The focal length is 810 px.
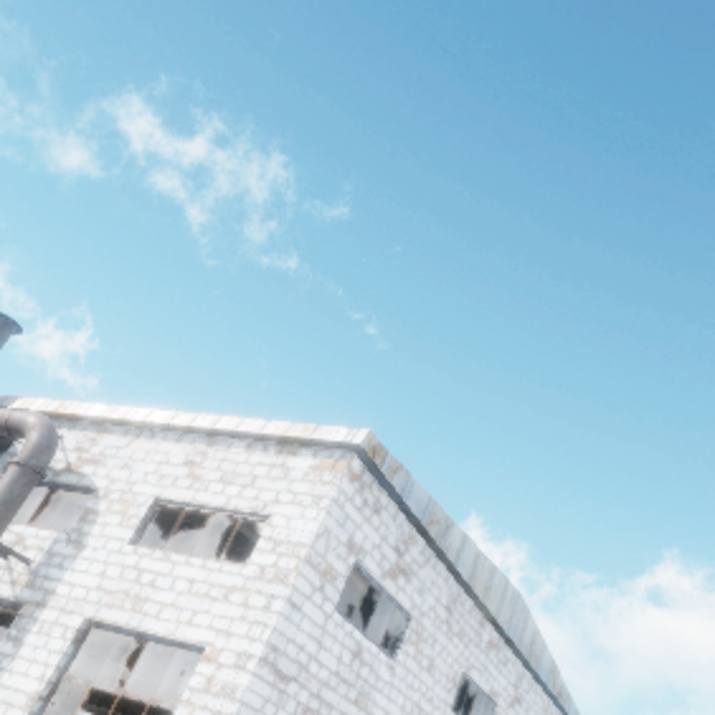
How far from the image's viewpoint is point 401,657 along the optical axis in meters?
17.4

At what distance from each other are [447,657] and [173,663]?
21429mm

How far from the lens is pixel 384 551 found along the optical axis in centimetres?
1661

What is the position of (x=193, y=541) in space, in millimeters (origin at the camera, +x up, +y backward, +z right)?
(-5624, -24972, -4593)

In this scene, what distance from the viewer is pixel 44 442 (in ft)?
58.3

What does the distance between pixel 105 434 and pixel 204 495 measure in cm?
364

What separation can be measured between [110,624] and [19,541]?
352 centimetres

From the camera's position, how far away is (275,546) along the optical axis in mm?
14895

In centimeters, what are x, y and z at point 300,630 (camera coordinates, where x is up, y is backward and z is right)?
(-490, -1441, -91)

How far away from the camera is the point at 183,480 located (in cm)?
1701

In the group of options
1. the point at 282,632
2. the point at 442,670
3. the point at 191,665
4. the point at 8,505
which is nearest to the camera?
the point at 282,632

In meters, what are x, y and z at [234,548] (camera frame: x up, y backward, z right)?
(-6.05, -25.63, -3.54)

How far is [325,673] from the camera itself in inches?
593

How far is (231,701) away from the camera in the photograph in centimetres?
1324

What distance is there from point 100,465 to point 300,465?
4930 millimetres

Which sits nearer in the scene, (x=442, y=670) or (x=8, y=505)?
(x=8, y=505)

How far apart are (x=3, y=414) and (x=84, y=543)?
359 centimetres

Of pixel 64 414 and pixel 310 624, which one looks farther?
pixel 64 414

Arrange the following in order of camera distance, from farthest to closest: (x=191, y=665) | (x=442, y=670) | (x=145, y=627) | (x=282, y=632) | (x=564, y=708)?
(x=191, y=665), (x=564, y=708), (x=442, y=670), (x=145, y=627), (x=282, y=632)

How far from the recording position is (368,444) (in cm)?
1546

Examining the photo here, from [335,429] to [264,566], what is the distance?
112 inches

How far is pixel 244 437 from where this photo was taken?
17.0 meters

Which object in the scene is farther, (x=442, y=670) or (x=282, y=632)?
(x=442, y=670)
